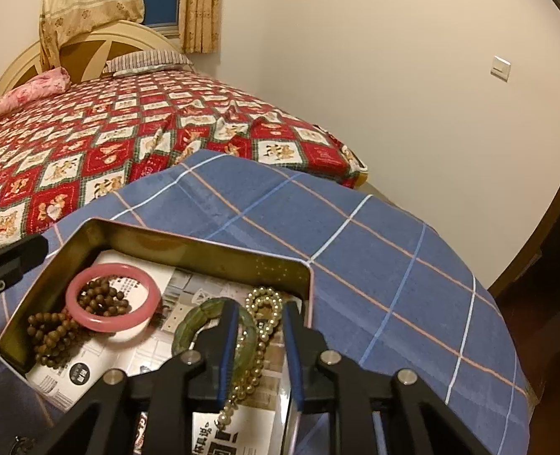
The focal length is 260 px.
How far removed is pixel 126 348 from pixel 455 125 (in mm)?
1346

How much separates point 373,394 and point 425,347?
17.3 cm

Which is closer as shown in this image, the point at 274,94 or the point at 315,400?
the point at 315,400

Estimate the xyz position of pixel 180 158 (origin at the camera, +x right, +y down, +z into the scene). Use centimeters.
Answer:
(-15.0, -10.8, 36.2)

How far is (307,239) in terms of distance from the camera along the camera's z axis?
271mm

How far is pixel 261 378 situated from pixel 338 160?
1.438ft

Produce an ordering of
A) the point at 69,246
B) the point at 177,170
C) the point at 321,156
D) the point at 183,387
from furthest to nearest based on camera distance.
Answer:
the point at 321,156 → the point at 177,170 → the point at 69,246 → the point at 183,387

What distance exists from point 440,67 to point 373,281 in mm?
1240

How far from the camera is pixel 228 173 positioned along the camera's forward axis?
1.029 ft

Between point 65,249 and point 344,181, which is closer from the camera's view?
point 65,249

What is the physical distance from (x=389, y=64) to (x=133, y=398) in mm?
1544

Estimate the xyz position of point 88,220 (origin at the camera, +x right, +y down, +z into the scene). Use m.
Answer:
(-0.167, -0.009, 0.179)

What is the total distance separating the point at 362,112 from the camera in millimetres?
1376

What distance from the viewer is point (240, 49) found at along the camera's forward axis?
76.16 inches

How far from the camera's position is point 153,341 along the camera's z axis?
15.9 centimetres

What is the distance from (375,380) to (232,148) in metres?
0.41

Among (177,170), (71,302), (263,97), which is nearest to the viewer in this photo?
(71,302)

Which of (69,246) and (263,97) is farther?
(263,97)

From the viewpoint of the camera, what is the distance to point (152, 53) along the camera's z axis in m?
1.34

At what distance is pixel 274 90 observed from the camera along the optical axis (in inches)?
79.58

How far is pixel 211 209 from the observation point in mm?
279

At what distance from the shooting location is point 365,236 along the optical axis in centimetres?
28.8

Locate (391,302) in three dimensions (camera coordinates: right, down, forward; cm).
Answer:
(10.9, 7.0, 22.3)
